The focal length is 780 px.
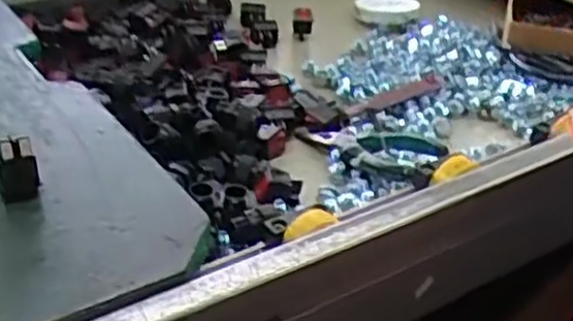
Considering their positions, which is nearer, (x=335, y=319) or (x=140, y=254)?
(x=140, y=254)

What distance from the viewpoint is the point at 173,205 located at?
0.511 metres

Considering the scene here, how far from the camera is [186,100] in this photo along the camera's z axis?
730mm

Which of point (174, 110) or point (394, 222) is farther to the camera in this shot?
point (174, 110)

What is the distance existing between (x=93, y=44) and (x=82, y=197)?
0.365 m

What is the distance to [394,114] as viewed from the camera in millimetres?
781

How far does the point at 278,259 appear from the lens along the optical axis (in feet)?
1.566

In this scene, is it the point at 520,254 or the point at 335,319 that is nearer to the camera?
the point at 335,319

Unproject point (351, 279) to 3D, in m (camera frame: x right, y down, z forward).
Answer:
(0.043, 0.078, 0.513)

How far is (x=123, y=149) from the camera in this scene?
0.564m

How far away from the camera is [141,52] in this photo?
81.6 cm

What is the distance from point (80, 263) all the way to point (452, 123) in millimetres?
457

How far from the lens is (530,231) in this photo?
635 millimetres

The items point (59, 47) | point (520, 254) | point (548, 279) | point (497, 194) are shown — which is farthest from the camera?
point (548, 279)

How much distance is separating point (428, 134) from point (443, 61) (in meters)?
0.152

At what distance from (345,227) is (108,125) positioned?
0.201 meters

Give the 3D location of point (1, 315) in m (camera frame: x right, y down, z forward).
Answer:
(-0.148, 0.081, 0.411)

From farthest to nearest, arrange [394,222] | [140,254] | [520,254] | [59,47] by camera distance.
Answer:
[59,47], [520,254], [394,222], [140,254]

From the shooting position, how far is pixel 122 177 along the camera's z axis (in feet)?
1.744

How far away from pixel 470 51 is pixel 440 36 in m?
0.046

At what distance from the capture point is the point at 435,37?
3.090 ft

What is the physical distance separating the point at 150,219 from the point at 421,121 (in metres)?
0.372

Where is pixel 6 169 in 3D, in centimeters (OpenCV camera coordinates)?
(-17.5, 0.6, 49.3)
